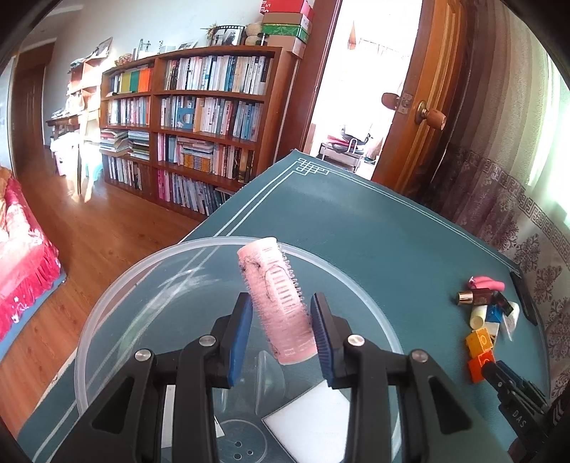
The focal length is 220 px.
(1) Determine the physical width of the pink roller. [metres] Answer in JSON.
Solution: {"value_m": 0.026}
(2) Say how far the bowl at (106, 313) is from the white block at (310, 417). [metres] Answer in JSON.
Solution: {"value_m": 0.148}
